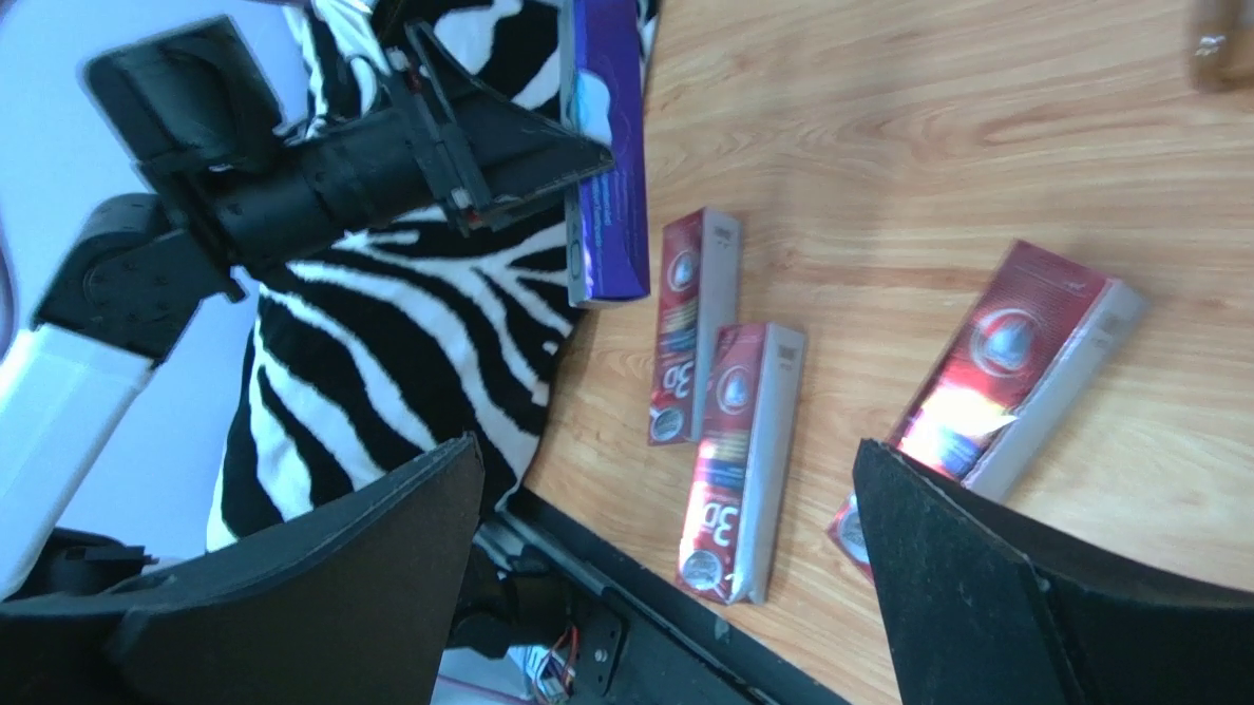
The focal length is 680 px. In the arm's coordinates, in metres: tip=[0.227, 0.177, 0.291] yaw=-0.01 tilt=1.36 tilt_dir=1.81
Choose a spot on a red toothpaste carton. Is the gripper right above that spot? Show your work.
Red toothpaste carton: pixel (757, 365)
Where the gripper would land: (1120, 549)
Offset right in the image ≈ -0.184 m
Offset up in the image ≈ 0.141 m
Image right, in the arm's axes = (cos(yaw), sin(yaw)) = (cos(-0.01), sin(-0.01)) = (1.000, -0.010)
Image up, in the arm's axes = (-sin(yaw), cos(yaw)) = (0.010, 1.000)
Move = offset right · image right + offset up · image up = -0.184 · (1.000, -0.010) + 0.141 · (0.010, 1.000) = (-0.183, 0.143) m
Target = tip + move = (0.227, 0.177) + (-0.183, 0.143) = (0.044, 0.320) m
Length of the move = √((-0.183)² + 0.143²) = 0.232 m
Lined up (within 0.02 m)? 0.232 ≥ 0.02, so no
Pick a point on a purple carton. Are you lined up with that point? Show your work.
Purple carton: pixel (603, 288)
Where the gripper would land: (1120, 549)
Offset right in the image ≈ -0.176 m
Offset up in the image ≈ 0.150 m
Image right, in the arm's axes = (cos(yaw), sin(yaw)) = (cos(-0.01), sin(-0.01)) = (1.000, -0.010)
Image up, in the arm's axes = (-sin(yaw), cos(yaw)) = (0.010, 1.000)
Move = offset right · image right + offset up · image up = -0.176 · (1.000, -0.010) + 0.150 · (0.010, 1.000) = (-0.174, 0.152) m
Target = tip + move = (0.227, 0.177) + (-0.174, 0.152) = (0.053, 0.329) m
Length of the move = √((-0.174)² + 0.152²) = 0.231 m
Lined up (within 0.02 m)? 0.231 ≥ 0.02, so no
